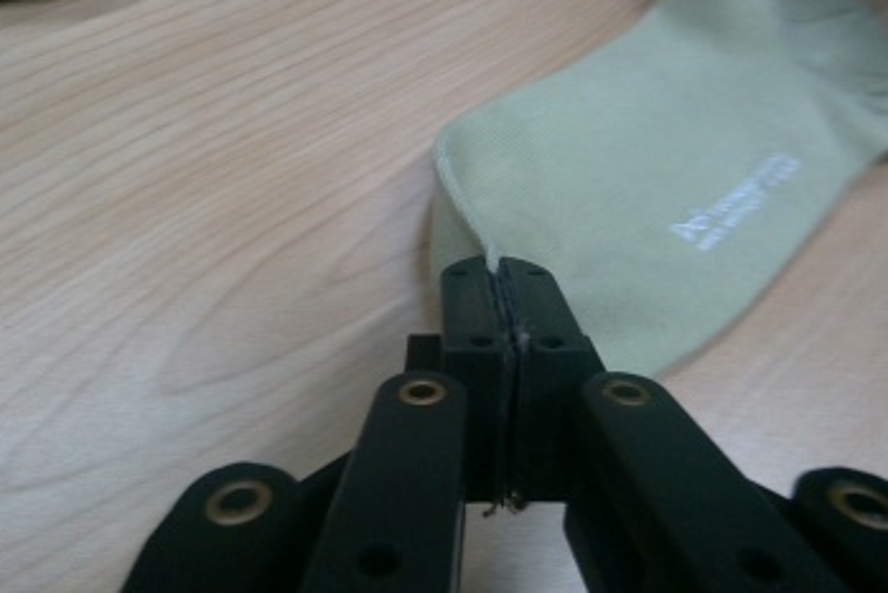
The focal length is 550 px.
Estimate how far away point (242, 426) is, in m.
0.10
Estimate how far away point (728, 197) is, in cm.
13.4
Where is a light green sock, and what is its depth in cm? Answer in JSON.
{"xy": [652, 174], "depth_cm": 13.4}
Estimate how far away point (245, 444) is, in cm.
10.2
